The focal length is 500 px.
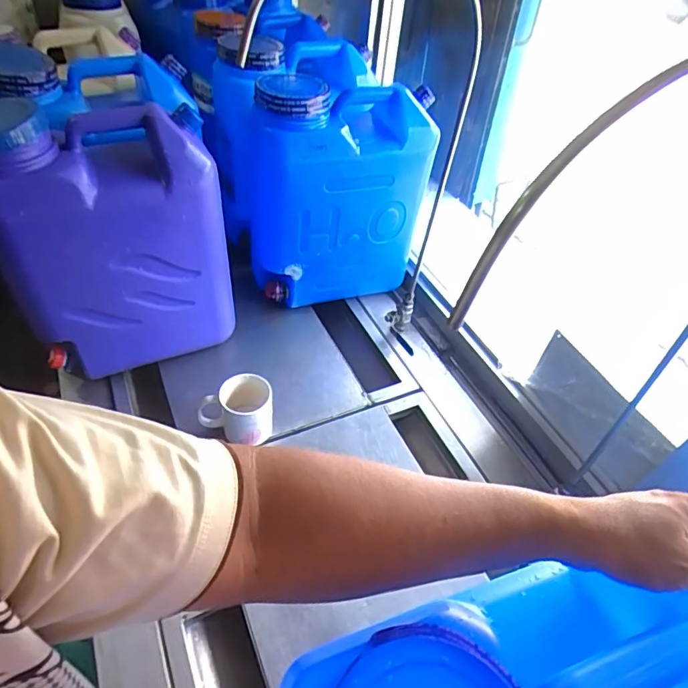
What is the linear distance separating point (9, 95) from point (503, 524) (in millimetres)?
900

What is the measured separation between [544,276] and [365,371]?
3.890 ft

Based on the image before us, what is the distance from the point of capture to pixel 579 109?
4.540 ft

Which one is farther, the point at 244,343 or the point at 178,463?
the point at 244,343

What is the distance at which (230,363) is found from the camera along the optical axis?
994mm

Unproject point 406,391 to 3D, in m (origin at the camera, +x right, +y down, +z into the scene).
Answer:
(0.116, 0.088, 0.934)

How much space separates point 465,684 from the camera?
27.5 cm

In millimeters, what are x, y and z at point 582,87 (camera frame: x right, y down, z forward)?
(642, -690, 1347)

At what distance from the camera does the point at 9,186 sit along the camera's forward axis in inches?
25.12

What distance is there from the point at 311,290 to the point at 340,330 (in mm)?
133

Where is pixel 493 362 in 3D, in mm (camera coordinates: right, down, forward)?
(270, 33, 907)

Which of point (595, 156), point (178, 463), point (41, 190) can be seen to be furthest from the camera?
point (595, 156)

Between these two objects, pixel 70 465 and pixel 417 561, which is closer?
pixel 70 465

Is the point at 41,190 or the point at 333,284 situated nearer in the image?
the point at 41,190

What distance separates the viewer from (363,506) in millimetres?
306

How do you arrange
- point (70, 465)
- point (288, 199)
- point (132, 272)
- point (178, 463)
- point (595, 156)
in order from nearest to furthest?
1. point (70, 465)
2. point (178, 463)
3. point (132, 272)
4. point (288, 199)
5. point (595, 156)

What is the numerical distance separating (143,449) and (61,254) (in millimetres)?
564

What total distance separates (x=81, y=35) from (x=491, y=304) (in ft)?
5.256

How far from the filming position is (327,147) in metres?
0.849

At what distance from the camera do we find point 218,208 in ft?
2.632

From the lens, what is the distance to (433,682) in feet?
0.901

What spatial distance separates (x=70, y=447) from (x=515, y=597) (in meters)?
0.333

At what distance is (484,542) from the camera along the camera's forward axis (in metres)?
0.327
